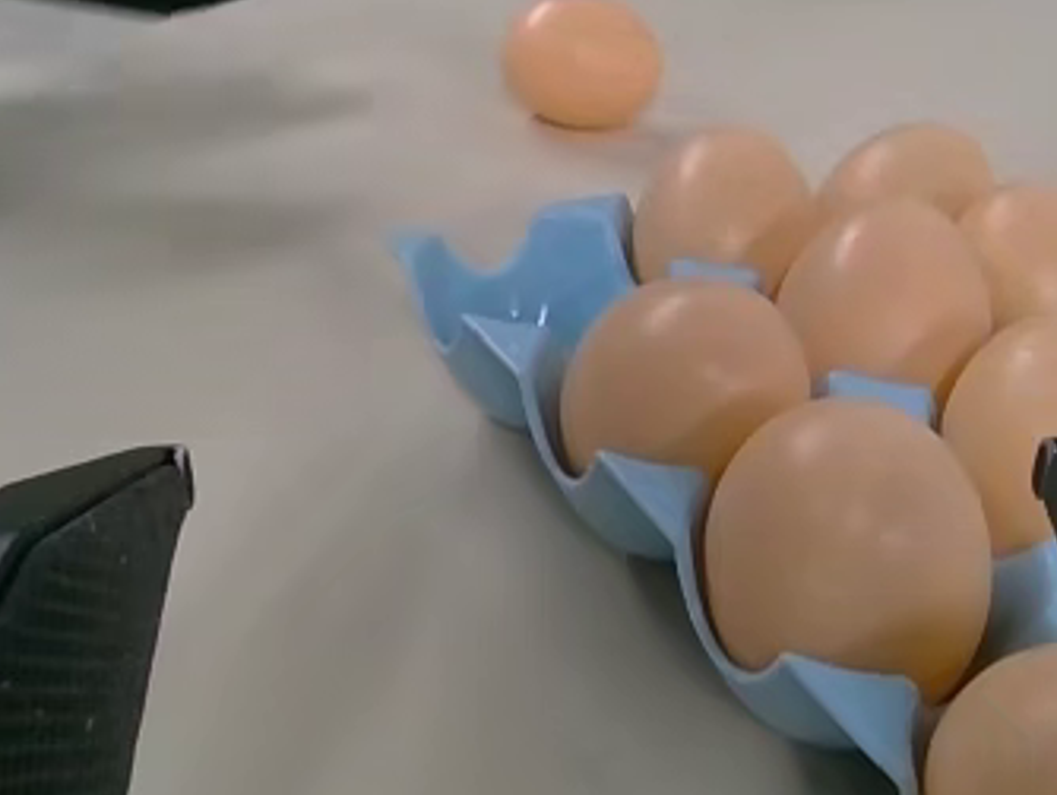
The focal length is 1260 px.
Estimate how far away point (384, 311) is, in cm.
29.7
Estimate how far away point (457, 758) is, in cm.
18.9
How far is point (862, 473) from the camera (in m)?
0.18
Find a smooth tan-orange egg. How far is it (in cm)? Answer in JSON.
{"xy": [580, 58], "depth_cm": 38.2}
